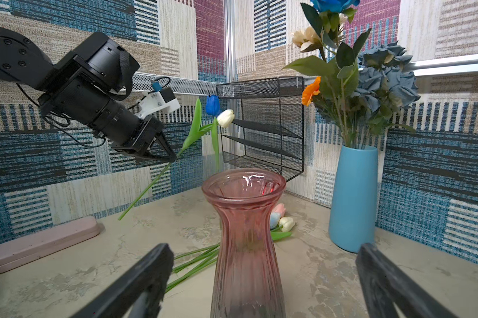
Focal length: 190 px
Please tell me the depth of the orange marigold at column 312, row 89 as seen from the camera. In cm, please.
Around 44.8 cm.
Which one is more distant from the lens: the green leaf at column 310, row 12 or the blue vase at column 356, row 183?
the blue vase
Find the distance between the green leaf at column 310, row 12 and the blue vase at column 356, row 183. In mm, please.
Roughly 308 mm in a straight line.
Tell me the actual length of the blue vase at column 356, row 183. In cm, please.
I'd guess 21.0 cm.
